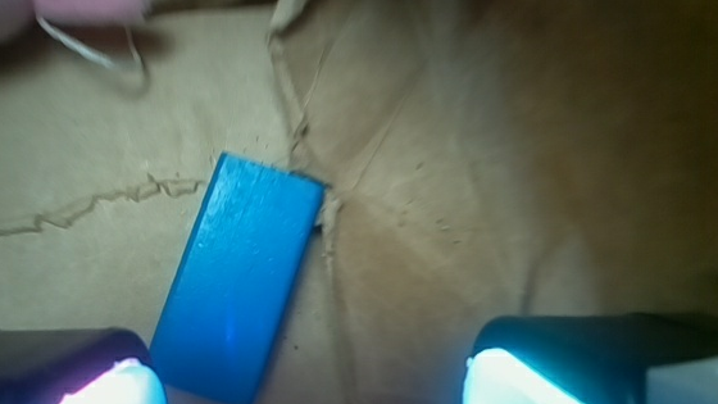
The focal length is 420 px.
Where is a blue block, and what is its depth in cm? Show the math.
Location: (227, 299)
Endpoints: (196, 392), (272, 168)
Size in the image = √((272 - 196)² + (392 - 168)²) = 237 px
Physical size ≈ 6.0 cm
Depth = focal length · physical size / size in the image = 420 · 6.0 / 237 = 10.6 cm
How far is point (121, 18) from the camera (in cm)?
11.1
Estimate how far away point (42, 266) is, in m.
0.114
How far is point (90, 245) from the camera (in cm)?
11.6
